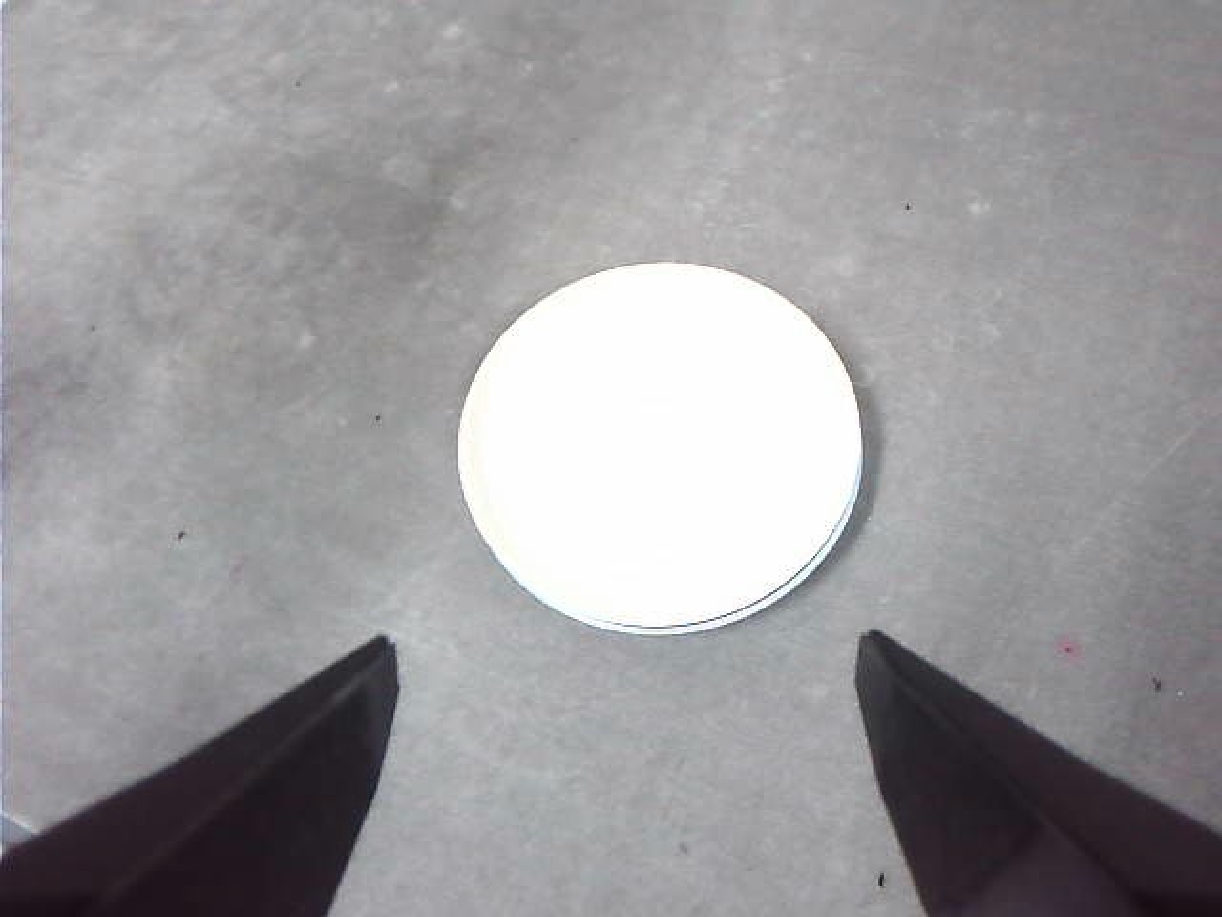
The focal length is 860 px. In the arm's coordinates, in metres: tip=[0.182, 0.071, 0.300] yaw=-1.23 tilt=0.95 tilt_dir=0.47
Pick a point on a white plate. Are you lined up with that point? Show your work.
White plate: pixel (661, 444)
Spot straight below the gripper: (741, 892)
Error right in the image: about -0.029 m
Error up in the image: about 0.212 m
Image right, in the arm's axes = (cos(yaw), sin(yaw)) = (cos(-1.23), sin(-1.23)) = (0.334, -0.942)
Image up, in the arm's axes = (-sin(yaw), cos(yaw)) = (0.942, 0.334)
Move = error right * image right + error up * image up = -0.029 * (0.334, -0.942) + 0.212 * (0.942, 0.334) = (0.190, 0.098) m
New position = tip + move = (0.182, 0.071) + (0.190, 0.098) = (0.372, 0.169) m
Length of the move = sqrt(0.190^2 + 0.098^2) = 0.214 m
Lined up (within 0.02 m)? 0.214 >= 0.02, so no
